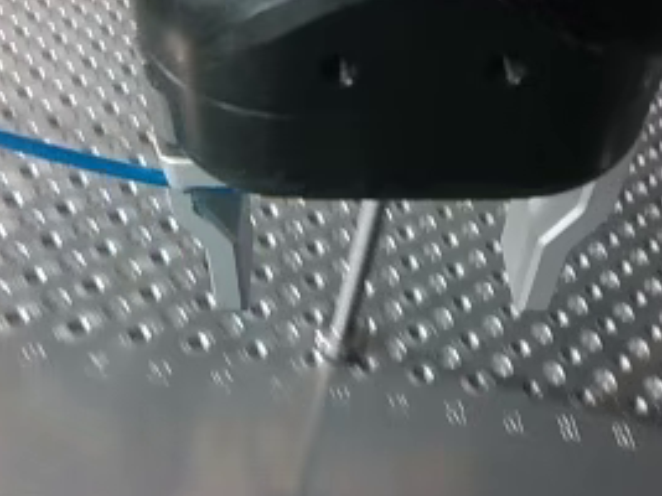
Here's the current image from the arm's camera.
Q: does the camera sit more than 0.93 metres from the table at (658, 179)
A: No
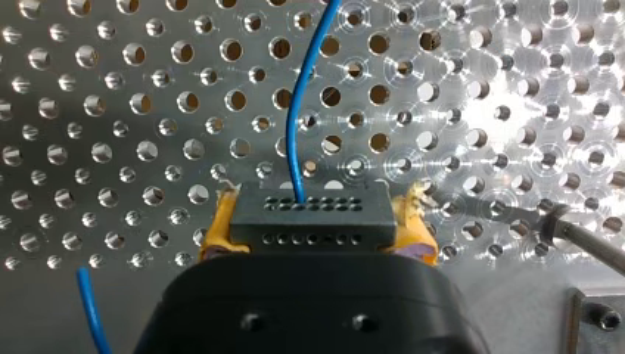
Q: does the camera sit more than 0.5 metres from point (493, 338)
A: No
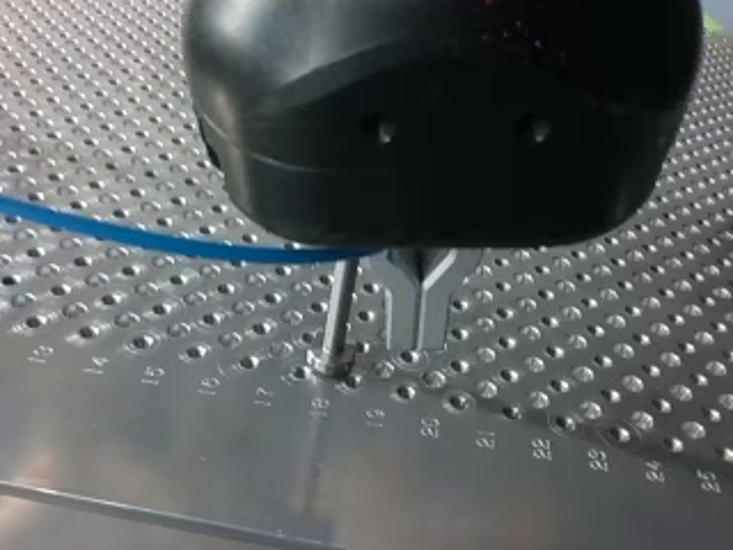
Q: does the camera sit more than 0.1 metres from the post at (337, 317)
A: Yes
